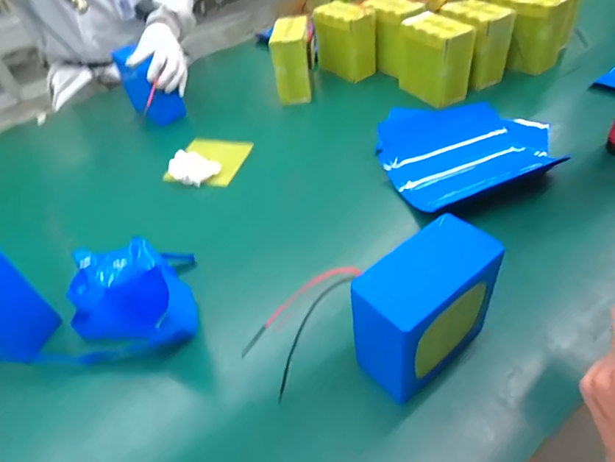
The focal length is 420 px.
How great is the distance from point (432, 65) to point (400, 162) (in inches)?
11.14

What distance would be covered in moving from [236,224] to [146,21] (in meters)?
0.532

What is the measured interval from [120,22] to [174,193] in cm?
63.5

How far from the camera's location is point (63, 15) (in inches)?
42.94

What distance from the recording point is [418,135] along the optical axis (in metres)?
0.735

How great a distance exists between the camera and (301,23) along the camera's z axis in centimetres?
94.4

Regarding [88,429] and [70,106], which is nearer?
[88,429]

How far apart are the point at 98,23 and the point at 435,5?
0.868m

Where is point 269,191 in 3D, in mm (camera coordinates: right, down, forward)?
(-72, -75, 790)

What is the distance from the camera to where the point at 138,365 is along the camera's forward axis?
20.45 inches

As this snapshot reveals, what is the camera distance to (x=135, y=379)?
0.508 meters

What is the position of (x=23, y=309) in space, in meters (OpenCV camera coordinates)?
(-0.354, 0.098, 0.517)

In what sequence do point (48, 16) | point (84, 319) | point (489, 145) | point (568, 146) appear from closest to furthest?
point (84, 319)
point (489, 145)
point (568, 146)
point (48, 16)

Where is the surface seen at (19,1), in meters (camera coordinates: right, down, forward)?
(-0.714, -0.568, 1.029)

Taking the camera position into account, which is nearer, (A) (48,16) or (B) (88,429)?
(B) (88,429)

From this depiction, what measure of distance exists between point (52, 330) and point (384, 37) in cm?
84.7

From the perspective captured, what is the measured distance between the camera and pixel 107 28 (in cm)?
112.8

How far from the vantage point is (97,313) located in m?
0.503

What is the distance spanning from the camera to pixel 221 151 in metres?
0.822

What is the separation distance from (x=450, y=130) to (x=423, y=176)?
0.123 metres

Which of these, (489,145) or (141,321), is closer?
(141,321)

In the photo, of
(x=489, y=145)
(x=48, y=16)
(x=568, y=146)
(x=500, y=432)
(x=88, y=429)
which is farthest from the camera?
(x=48, y=16)

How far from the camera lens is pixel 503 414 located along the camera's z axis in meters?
0.429
